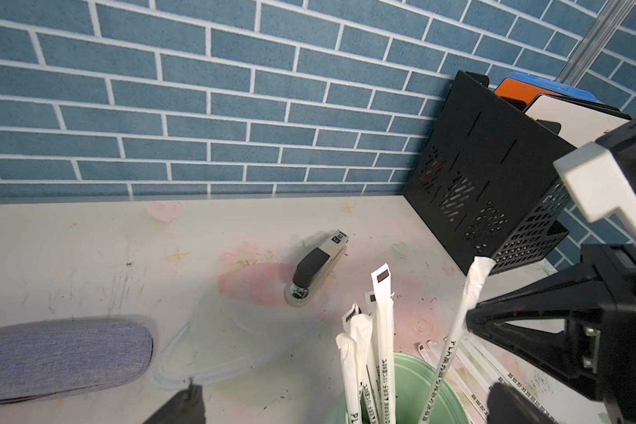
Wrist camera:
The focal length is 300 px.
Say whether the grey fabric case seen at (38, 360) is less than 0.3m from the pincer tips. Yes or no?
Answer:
No.
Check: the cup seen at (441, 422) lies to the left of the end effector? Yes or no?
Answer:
No.
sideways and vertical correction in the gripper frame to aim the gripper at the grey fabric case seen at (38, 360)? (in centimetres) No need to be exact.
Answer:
Left by 29cm, then down by 15cm.
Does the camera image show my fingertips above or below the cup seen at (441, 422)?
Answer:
Above.
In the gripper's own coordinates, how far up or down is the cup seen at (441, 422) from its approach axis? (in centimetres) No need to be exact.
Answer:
Down by 15cm.
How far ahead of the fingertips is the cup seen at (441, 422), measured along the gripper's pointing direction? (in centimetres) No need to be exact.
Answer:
8cm.
